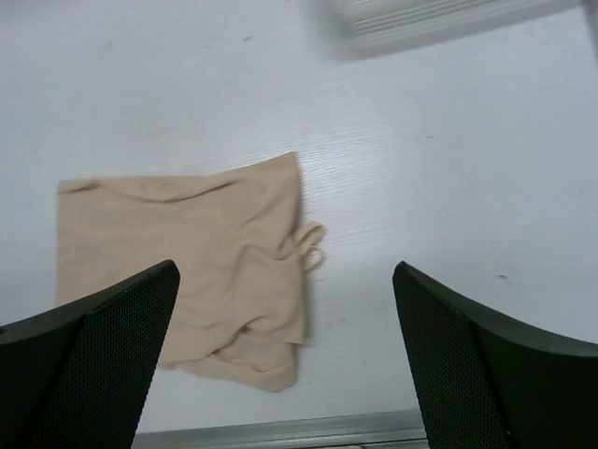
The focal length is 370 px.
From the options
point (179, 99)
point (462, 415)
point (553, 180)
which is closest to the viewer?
point (462, 415)

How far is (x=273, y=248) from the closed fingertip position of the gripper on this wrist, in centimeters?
28.8

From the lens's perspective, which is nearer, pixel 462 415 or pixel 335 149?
pixel 462 415

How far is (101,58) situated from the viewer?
0.51 meters

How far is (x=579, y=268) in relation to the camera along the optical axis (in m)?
0.38

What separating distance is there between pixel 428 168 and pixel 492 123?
8.7 centimetres

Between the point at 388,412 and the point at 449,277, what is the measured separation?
0.544ft

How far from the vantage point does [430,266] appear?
406 mm

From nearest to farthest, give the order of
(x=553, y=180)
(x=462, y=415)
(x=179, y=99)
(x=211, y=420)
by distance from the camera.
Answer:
(x=462, y=415) < (x=553, y=180) < (x=211, y=420) < (x=179, y=99)

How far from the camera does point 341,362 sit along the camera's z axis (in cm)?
41.9

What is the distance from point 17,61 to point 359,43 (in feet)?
1.63

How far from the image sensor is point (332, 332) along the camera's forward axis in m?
0.42

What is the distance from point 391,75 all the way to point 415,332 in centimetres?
38.5

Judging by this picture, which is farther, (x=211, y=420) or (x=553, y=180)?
(x=211, y=420)

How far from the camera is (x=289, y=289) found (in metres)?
0.43

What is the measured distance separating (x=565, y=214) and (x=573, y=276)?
0.07m

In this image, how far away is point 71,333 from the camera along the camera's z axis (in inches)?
3.21

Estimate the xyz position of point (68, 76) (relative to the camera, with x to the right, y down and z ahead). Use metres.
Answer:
(-0.329, -0.219, 0.515)

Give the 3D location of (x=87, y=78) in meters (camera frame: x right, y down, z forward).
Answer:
(-0.298, -0.214, 0.509)

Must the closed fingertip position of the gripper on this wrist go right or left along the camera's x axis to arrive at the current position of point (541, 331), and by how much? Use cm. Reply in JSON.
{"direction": "right", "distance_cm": 6.1}

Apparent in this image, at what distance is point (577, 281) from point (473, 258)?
0.350 feet

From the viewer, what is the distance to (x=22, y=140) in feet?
1.71

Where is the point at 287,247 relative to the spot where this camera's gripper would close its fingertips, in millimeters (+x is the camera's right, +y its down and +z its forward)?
(-8, 4, 286)

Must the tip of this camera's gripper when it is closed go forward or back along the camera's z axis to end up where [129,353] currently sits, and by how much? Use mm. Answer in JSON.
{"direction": "back", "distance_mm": 40}

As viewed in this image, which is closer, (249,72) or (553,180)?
(553,180)

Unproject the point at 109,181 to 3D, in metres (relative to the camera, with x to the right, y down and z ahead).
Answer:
(-0.253, -0.066, 0.486)

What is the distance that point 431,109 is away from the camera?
1.384 ft
